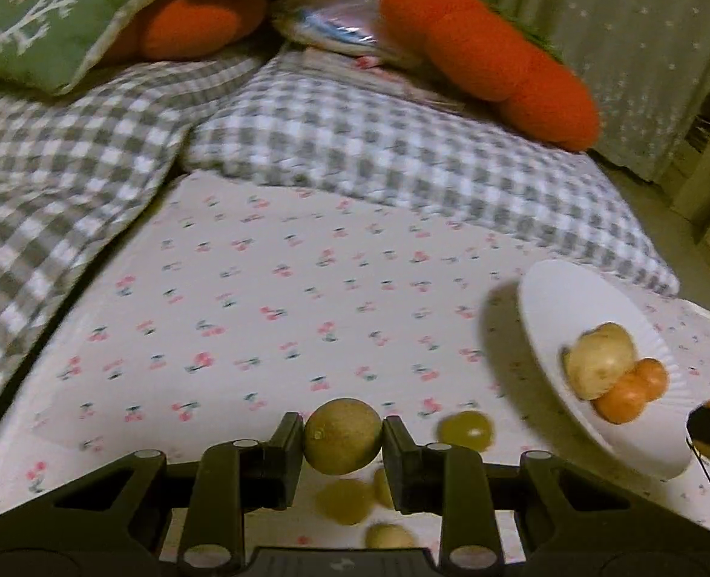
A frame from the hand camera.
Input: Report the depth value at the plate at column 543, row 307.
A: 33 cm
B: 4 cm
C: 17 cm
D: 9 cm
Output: A
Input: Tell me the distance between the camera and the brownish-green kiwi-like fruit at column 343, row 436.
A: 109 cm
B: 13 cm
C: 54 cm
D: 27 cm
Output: B
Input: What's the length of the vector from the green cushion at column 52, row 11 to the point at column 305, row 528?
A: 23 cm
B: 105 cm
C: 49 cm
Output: C
